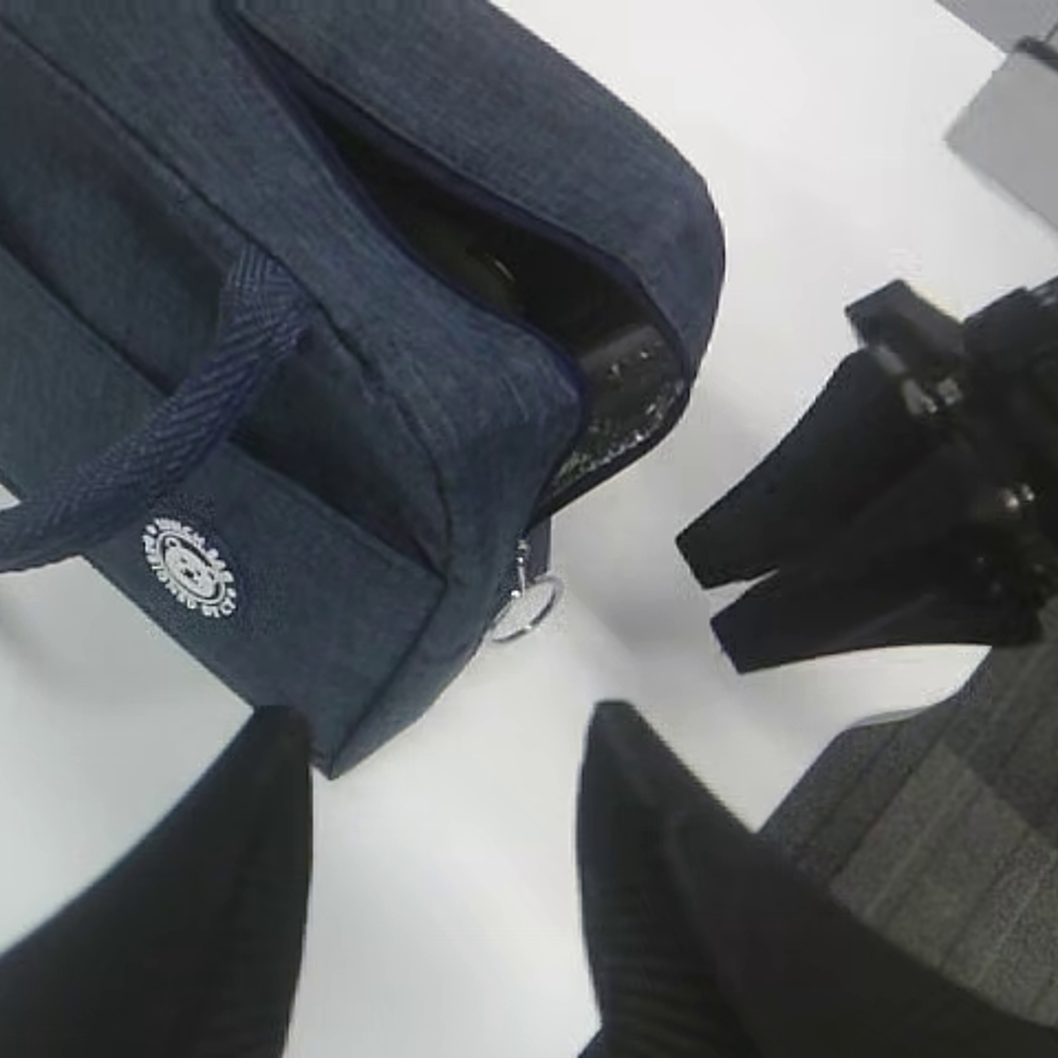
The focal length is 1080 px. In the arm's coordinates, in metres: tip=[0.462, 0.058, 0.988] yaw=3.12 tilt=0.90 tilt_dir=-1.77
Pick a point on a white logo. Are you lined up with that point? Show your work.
White logo: at (190, 567)
Where the gripper would land, going straight down: (259, 1004)
Gap right in the picture ~ -0.035 m
Gap up in the picture ~ 0.107 m
Picture right, in the arm's axes = (cos(yaw), sin(yaw)) = (cos(3.12), sin(3.12)) = (-1.000, 0.022)
Picture up, in the arm's axes = (-sin(yaw), cos(yaw)) = (-0.022, -1.000)
Move = gap right * picture right + gap up * picture up = -0.035 * (-1.000, 0.022) + 0.107 * (-0.022, -1.000) = (0.033, -0.108) m
Target = tip + move = (0.462, 0.058) + (0.033, -0.108) = (0.495, -0.050) m
Length of the move = sqrt(0.033**2 + (-0.108)**2) = 0.113 m
Lined up (within 0.02 m)? 0.113 >= 0.02, so no
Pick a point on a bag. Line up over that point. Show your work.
Bag: at (298, 296)
Where the gripper would land, going straight down: (259, 1004)
Gap right in the picture ~ -0.018 m (measured parallel to the ground, though from here the point appears right of the landing spot)
Gap up in the picture ~ 0.113 m
Picture right, in the arm's axes = (cos(yaw), sin(yaw)) = (cos(3.12), sin(3.12)) = (-1.000, 0.022)
Picture up, in the arm's axes = (-sin(yaw), cos(yaw)) = (-0.022, -1.000)
Move = gap right * picture right + gap up * picture up = -0.018 * (-1.000, 0.022) + 0.113 * (-0.022, -1.000) = (0.016, -0.113) m
Target = tip + move = (0.462, 0.058) + (0.016, -0.113) = (0.478, -0.055) m
Length of the move = sqrt(0.016**2 + (-0.113)**2) = 0.114 m
Lined up to begin with (within 0.02 m)? 0.114 >= 0.02, so no
